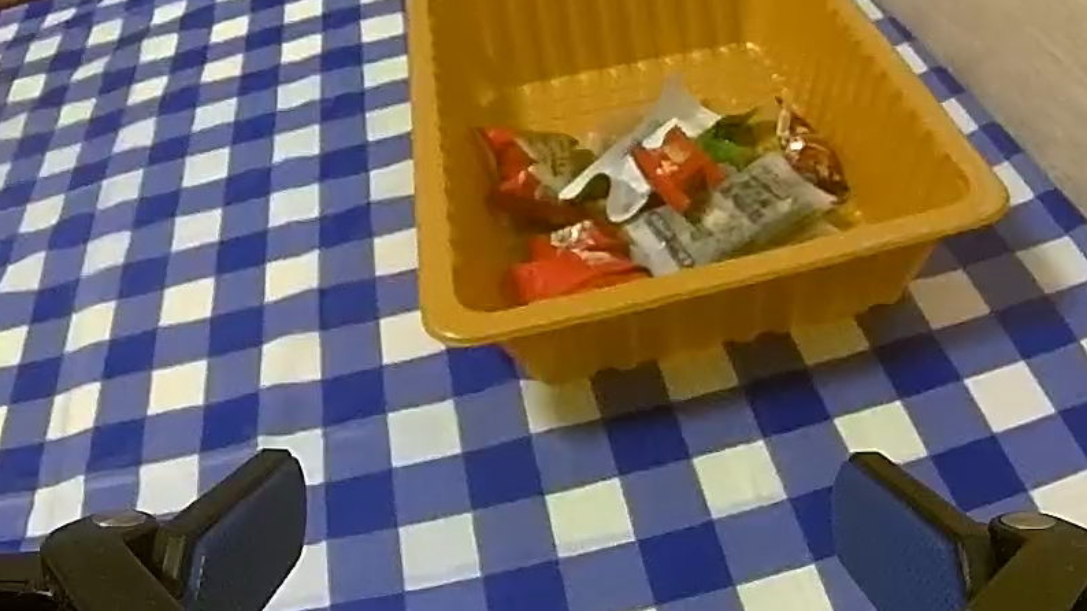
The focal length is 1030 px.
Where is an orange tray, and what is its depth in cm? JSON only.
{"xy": [568, 43], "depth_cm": 56.6}
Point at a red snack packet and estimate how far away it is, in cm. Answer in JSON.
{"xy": [682, 173], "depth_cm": 43.9}
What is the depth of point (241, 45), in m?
0.668
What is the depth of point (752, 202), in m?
0.438
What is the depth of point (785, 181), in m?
0.450
